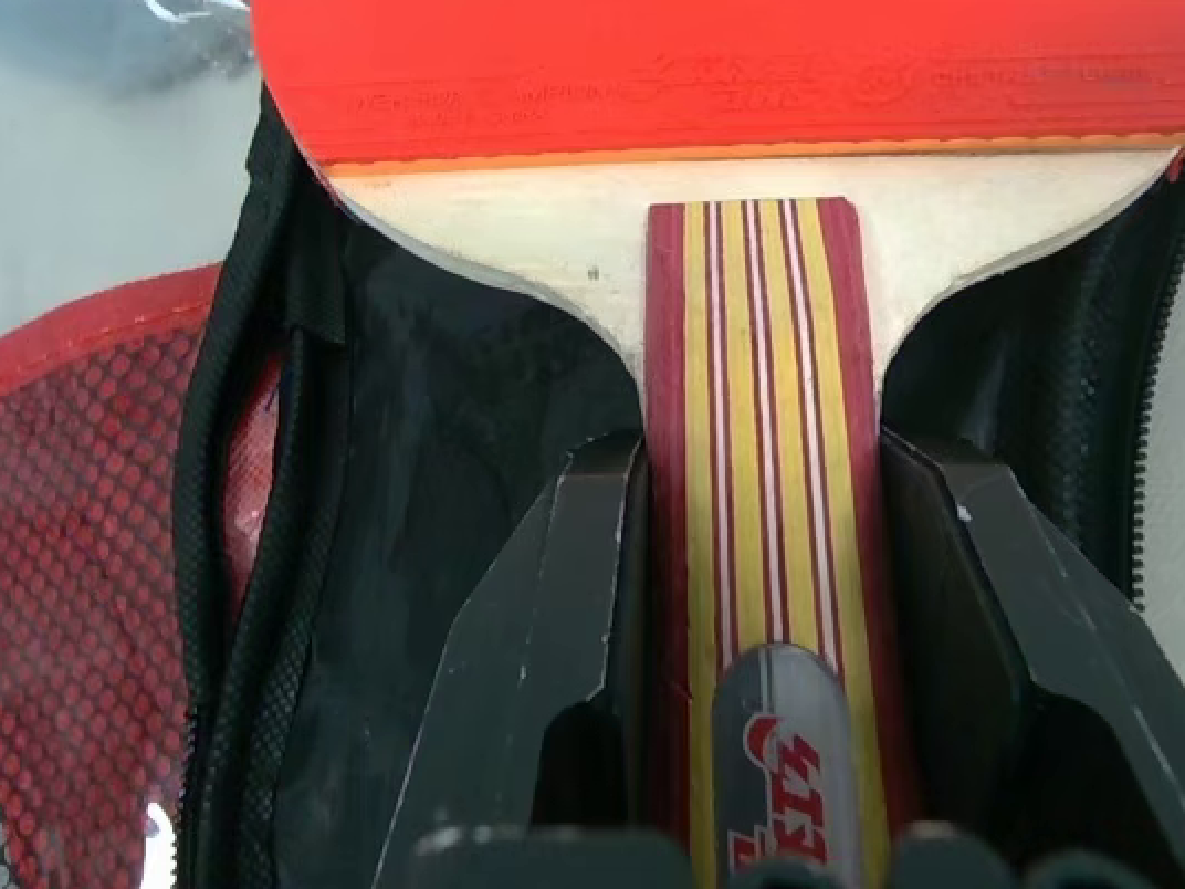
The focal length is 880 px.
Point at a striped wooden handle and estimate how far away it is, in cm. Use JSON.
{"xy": [761, 403], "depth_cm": 8.8}
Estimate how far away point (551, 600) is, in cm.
6.4
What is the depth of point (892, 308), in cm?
9.9
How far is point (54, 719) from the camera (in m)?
0.15
